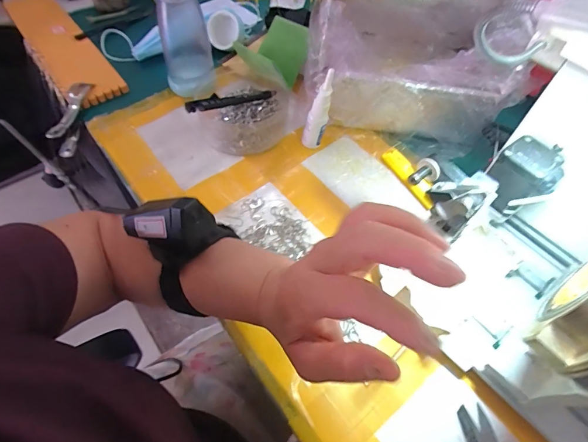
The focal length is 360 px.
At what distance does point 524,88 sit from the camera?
42.7cm

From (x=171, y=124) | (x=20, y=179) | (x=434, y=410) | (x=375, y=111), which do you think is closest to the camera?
(x=434, y=410)

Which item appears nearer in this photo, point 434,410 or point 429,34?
point 434,410

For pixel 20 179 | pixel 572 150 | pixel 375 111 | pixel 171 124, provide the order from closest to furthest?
pixel 572 150, pixel 375 111, pixel 171 124, pixel 20 179

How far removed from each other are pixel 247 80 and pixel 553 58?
0.39 m

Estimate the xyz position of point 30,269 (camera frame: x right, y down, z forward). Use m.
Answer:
(-0.192, 0.035, 0.255)

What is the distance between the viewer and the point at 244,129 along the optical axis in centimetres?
46.3

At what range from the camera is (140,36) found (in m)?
0.67

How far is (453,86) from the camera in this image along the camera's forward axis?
0.44 m

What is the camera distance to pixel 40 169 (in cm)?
101.7

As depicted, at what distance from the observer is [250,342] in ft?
1.08

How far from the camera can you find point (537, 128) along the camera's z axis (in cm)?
35.2

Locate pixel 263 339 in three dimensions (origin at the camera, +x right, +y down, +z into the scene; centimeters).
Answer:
(-2.9, 10.8, 33.0)

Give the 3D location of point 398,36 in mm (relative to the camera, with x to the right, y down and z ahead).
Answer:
(155, -277, 549)

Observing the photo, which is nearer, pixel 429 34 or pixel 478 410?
pixel 478 410

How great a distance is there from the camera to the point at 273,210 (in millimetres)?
415

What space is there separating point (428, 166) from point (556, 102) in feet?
0.48

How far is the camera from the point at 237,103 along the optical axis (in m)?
0.47

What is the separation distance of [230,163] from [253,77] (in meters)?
0.18

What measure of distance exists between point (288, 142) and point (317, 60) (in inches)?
4.20

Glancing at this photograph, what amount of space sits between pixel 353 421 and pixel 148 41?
0.67 m

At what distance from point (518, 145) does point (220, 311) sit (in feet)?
1.00
